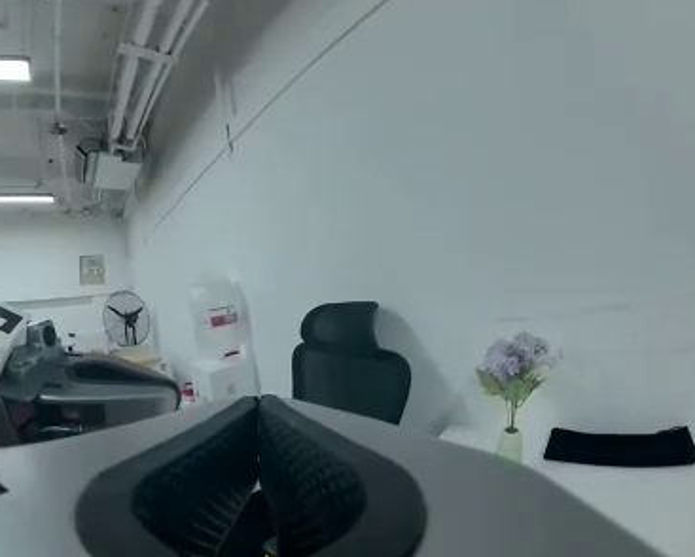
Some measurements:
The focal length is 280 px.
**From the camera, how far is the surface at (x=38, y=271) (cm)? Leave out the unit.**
294.4

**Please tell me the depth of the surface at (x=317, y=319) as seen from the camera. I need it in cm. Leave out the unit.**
107.6

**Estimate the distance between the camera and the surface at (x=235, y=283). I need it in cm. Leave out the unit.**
160.7

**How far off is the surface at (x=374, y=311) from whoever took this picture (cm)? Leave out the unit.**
89.8

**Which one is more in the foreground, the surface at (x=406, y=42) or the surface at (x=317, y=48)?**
surface at (x=406, y=42)

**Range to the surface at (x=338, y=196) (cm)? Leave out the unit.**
106.1

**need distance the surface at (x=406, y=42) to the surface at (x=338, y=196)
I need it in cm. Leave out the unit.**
58.0

